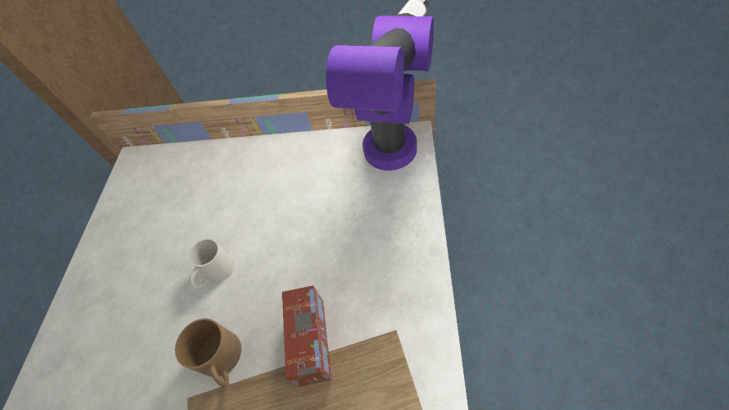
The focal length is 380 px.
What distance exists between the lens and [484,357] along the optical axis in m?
1.270

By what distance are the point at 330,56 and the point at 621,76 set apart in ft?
6.090

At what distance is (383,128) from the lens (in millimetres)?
876

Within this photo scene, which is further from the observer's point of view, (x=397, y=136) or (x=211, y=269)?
(x=397, y=136)

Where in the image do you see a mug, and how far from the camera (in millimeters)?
[204,346], 772 millimeters

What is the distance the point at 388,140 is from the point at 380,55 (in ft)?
0.995

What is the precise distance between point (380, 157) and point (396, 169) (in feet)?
0.167

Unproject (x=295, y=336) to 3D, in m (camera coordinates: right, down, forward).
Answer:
(-0.121, 0.231, 0.673)

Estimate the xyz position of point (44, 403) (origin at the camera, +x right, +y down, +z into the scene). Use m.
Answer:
(-0.629, 0.389, 0.753)

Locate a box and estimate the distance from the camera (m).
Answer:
(305, 337), 0.670 m

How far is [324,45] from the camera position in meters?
2.320

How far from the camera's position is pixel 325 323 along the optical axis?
0.763m

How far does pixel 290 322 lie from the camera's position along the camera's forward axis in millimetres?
688

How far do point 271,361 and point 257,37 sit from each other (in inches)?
88.77

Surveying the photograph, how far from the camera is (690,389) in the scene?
3.779ft

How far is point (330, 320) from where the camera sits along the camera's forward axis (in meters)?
0.774

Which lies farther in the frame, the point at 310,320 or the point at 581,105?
the point at 581,105

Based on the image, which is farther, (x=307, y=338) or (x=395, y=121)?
(x=395, y=121)

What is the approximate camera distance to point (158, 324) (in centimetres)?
81.4
